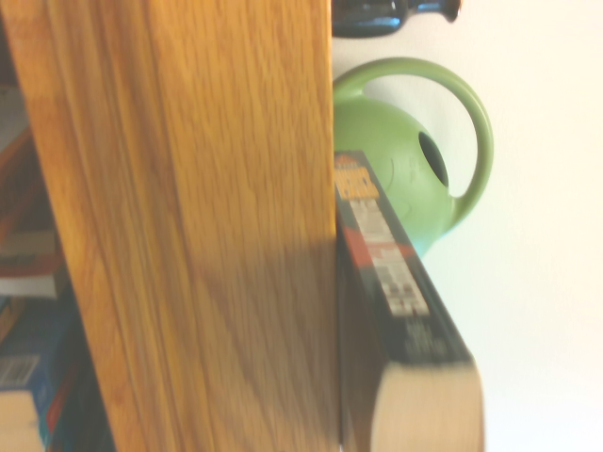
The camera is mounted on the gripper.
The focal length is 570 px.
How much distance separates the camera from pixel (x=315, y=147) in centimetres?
About 18.1 cm from the camera.
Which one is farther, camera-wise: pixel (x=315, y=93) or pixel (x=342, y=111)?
It's pixel (x=342, y=111).
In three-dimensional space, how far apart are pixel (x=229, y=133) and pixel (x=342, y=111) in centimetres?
Roughly 32.0 cm.
